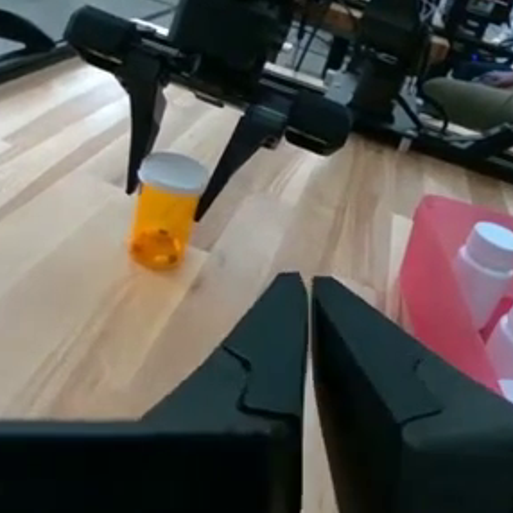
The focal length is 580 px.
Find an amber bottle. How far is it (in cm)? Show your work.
Location: (162, 214)
Endpoints: (145, 266), (179, 155)
Span in the image = √((179 − 145)² + (266 − 155)²) = 116 px
Actual span ≈ 7.8 cm
Distance from the camera = focal length × actual span / span in the image = 580 × 7.8 / 116 = 39.0 cm
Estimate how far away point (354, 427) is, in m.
0.075
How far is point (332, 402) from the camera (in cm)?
8.5
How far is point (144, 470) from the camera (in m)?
0.035
